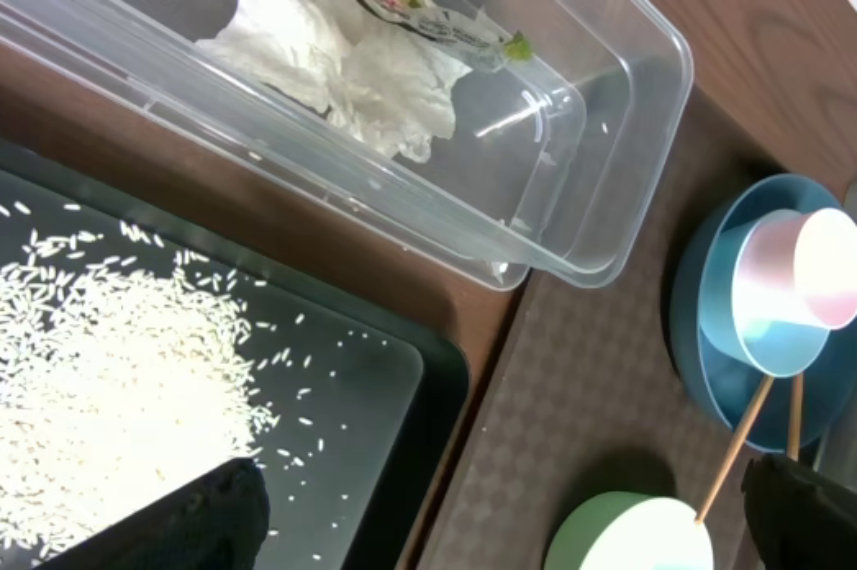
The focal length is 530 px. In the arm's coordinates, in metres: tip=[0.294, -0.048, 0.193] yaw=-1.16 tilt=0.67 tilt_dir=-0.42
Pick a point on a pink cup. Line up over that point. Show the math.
Pink cup: at (802, 277)
Going straight down, the gripper lands at: (299, 354)
Gap right in the picture ≈ 0.271 m
Gap up in the picture ≈ 0.042 m
Picture right, in the arm's axes = (cos(yaw), sin(yaw)) = (cos(-1.16), sin(-1.16)) = (0.399, -0.917)
Picture up, in the arm's axes = (-sin(yaw), cos(yaw)) = (0.917, 0.399)
Move = gap right * picture right + gap up * picture up = 0.271 * (0.399, -0.917) + 0.042 * (0.917, 0.399) = (0.147, -0.232) m
Goal = tip + move = (0.294, -0.048) + (0.147, -0.232) = (0.441, -0.280) m
Distance to move = sqrt(0.147^2 + (-0.232)^2) = 0.275 m
Already lined up (within 0.02 m)? 0.275 >= 0.02, so no
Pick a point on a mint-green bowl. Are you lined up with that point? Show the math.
Mint-green bowl: at (631, 542)
Going straight down, the gripper lands at: (299, 354)
Gap right in the picture ≈ 0.217 m
Gap up in the picture ≈ -0.143 m
Picture right, in the arm's axes = (cos(yaw), sin(yaw)) = (cos(-1.16), sin(-1.16)) = (0.399, -0.917)
Picture up, in the arm's axes = (-sin(yaw), cos(yaw)) = (0.917, 0.399)
Move = gap right * picture right + gap up * picture up = 0.217 * (0.399, -0.917) + (-0.143) * (0.917, 0.399) = (-0.045, -0.256) m
Goal = tip + move = (0.294, -0.048) + (-0.045, -0.256) = (0.249, -0.304) m
Distance to move = sqrt((-0.045)^2 + (-0.256)^2) = 0.260 m
Lined up (within 0.02 m)? 0.260 >= 0.02, so no
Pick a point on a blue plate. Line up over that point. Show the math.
Blue plate: at (769, 197)
Going straight down, the gripper lands at: (299, 354)
Gap right in the picture ≈ 0.318 m
Gap up in the picture ≈ 0.101 m
Picture right, in the arm's axes = (cos(yaw), sin(yaw)) = (cos(-1.16), sin(-1.16)) = (0.399, -0.917)
Picture up, in the arm's axes = (-sin(yaw), cos(yaw)) = (0.917, 0.399)
Move = gap right * picture right + gap up * picture up = 0.318 * (0.399, -0.917) + 0.101 * (0.917, 0.399) = (0.219, -0.251) m
Goal = tip + move = (0.294, -0.048) + (0.219, -0.251) = (0.513, -0.299) m
Distance to move = sqrt(0.219^2 + (-0.251)^2) = 0.333 m
Already lined up (within 0.02 m)? 0.333 >= 0.02, so no
